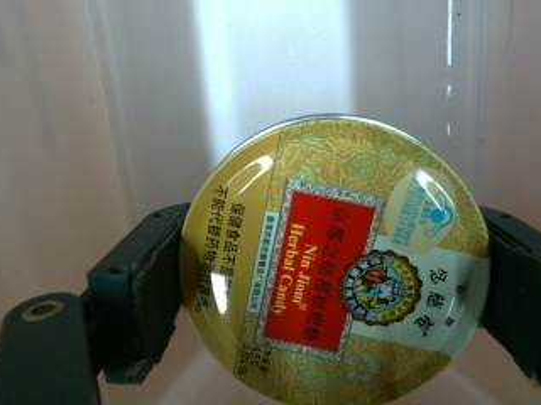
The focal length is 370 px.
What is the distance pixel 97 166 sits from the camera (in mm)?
151

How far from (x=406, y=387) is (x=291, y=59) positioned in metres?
0.11

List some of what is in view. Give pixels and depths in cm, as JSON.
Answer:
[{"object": "round gold candy tin", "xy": [333, 259], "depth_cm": 7.0}]

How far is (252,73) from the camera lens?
0.14 metres

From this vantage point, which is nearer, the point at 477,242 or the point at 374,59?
the point at 477,242

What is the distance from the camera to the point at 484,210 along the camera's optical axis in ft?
0.27

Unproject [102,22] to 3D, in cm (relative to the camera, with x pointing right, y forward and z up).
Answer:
(-6.2, 13.8, 6.6)

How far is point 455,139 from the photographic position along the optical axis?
0.14 meters

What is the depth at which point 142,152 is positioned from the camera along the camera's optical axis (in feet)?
0.49

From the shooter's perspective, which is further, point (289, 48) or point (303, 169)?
point (289, 48)

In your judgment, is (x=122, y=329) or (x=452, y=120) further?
(x=452, y=120)

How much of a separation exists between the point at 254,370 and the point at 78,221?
114mm

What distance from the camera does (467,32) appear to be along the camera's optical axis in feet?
0.43

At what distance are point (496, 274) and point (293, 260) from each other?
42 mm

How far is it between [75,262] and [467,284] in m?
0.15

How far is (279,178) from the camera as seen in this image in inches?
2.69

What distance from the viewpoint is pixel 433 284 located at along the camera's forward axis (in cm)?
7.0

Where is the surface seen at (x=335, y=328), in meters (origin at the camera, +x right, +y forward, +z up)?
(0.013, 0.073, -0.025)
